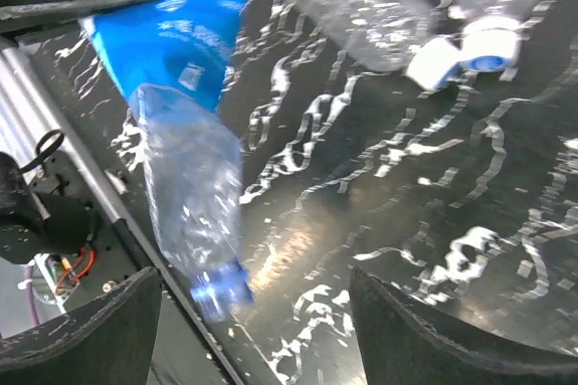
<question>If this photo were cut into a left photo and a right photo, which one, left or right, would the white cap at column 432, row 65 mostly be missing from?</question>
<answer>left</answer>
<question>If the photo were mistakenly rotated 180 degrees and then flipped top-to-bottom, which side of centre would the white cap at column 432, row 65 be on, right or left?</question>
<answer>left</answer>
